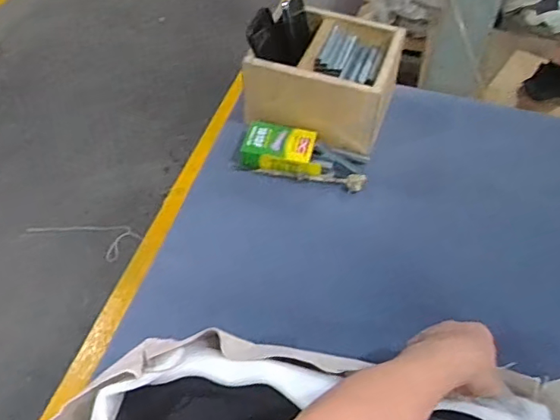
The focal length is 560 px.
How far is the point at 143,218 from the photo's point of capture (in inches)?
69.55

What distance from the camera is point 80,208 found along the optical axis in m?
1.802

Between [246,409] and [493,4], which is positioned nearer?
[246,409]

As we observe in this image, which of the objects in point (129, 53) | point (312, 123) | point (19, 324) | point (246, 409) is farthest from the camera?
point (129, 53)

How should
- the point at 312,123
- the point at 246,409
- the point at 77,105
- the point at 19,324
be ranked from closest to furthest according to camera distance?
1. the point at 246,409
2. the point at 312,123
3. the point at 19,324
4. the point at 77,105

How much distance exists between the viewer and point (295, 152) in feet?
2.850

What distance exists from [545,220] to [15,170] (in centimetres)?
165.2

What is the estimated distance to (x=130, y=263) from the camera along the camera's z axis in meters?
1.660

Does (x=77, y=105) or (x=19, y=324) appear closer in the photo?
(x=19, y=324)

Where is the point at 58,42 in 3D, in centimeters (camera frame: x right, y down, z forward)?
(-97.6, -73.9, 244.4)

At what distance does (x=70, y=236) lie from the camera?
5.729 ft

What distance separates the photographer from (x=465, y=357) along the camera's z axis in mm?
523

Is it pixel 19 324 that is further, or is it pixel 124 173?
pixel 124 173

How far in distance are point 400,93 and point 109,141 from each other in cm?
129.2

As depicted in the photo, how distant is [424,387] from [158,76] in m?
1.925

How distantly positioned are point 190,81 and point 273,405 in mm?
1731

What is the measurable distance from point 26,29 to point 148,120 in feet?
2.924

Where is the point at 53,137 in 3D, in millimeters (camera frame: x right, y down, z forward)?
(-823, -263, 2019)

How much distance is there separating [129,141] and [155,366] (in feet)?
5.119

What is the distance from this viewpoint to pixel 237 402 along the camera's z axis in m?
0.584

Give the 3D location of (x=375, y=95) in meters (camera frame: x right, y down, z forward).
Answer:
(0.137, -0.165, 0.797)

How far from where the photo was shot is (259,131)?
87.9 centimetres

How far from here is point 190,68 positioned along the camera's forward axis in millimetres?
2152
